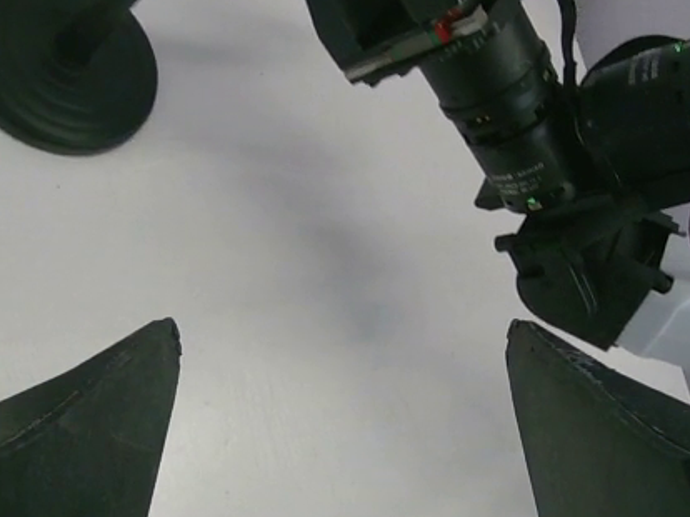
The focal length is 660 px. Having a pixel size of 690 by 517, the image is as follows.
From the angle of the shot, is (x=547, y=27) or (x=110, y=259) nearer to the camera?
(x=110, y=259)

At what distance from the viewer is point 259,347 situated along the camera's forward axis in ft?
1.37

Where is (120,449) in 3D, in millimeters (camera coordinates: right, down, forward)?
(-39, 33, 113)

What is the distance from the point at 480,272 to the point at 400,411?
166mm

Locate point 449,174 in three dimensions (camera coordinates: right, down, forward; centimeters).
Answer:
(9.5, -7.7, 59.6)

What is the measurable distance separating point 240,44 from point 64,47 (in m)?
0.14

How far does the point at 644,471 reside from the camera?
0.08 meters

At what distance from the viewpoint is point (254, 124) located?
0.47 m

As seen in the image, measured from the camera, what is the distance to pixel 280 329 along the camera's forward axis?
0.43m

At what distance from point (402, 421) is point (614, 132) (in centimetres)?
26.7

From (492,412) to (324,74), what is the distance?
31.2 centimetres

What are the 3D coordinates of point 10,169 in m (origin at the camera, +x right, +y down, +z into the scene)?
(-0.178, -0.048, 0.348)

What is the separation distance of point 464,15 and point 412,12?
2.1 centimetres

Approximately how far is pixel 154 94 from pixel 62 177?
82mm

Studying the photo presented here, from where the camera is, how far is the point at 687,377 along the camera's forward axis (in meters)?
0.84

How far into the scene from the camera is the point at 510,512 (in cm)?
53.0

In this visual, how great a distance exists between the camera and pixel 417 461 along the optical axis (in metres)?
0.48

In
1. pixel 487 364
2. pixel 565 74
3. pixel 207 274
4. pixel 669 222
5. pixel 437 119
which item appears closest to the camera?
pixel 565 74

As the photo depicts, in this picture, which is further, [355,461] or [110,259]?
[355,461]

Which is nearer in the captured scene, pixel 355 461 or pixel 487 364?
pixel 355 461

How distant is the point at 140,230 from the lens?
0.39 m

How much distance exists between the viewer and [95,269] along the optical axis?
0.36 metres

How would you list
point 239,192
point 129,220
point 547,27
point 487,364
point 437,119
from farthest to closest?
point 547,27
point 437,119
point 487,364
point 239,192
point 129,220
